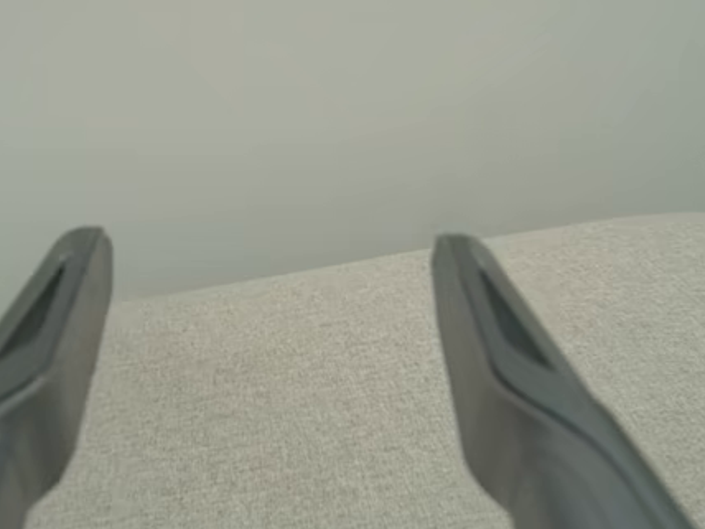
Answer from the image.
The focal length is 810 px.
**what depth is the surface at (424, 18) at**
56.0cm

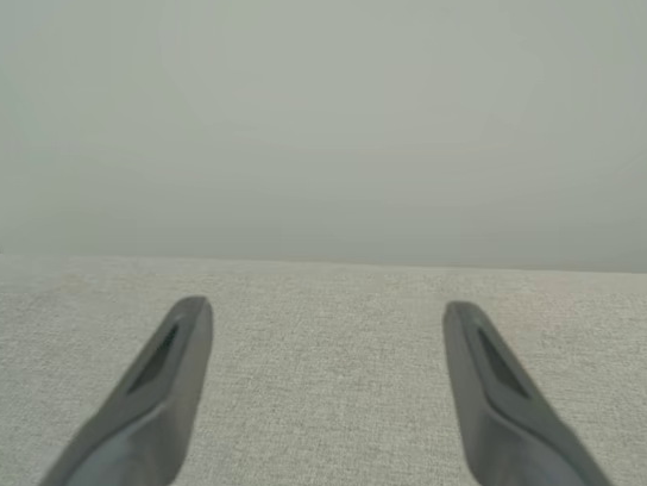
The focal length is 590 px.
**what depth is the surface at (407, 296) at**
37.7cm

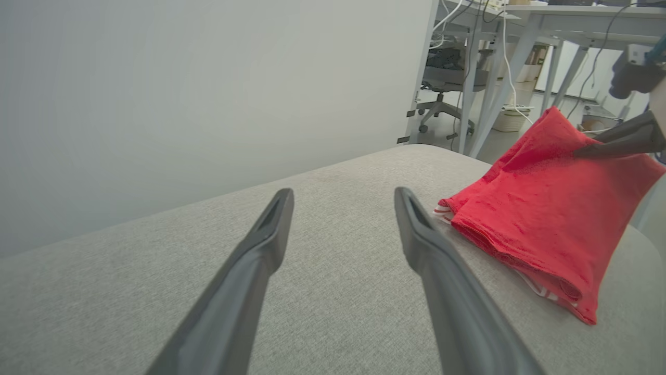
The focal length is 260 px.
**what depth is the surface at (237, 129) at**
52.8cm

